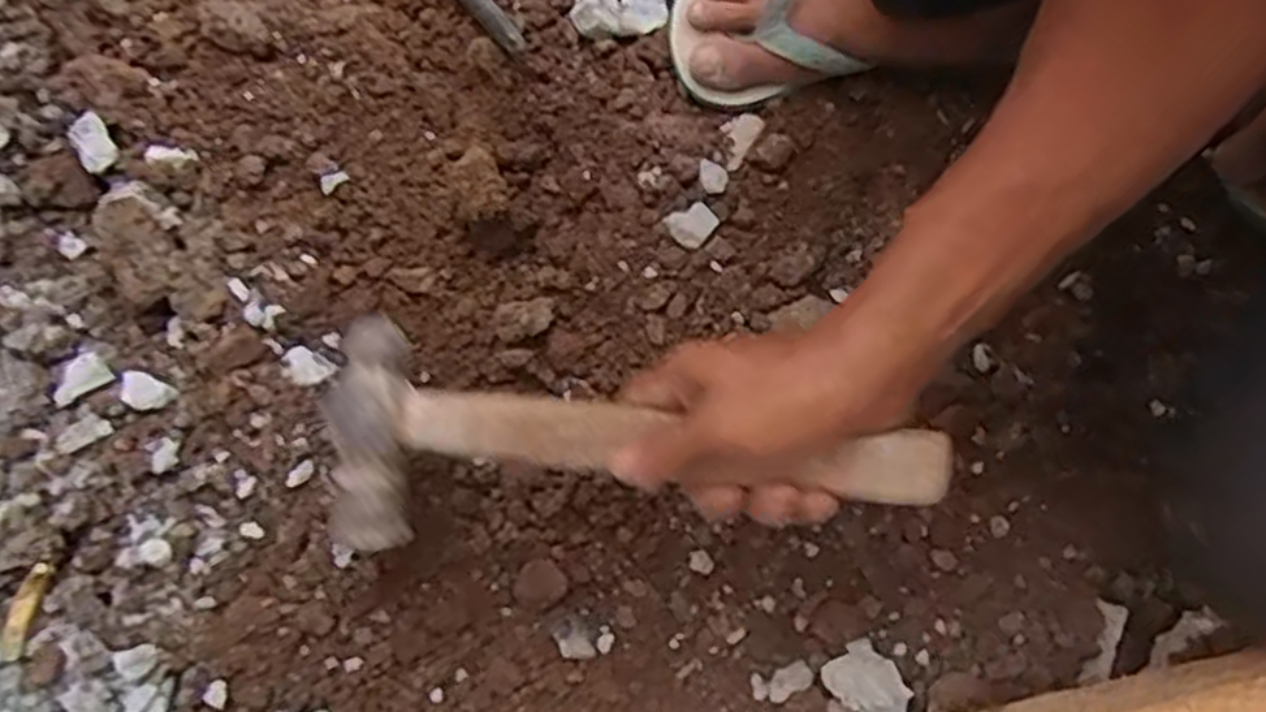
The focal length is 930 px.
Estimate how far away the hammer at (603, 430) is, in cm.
43.4
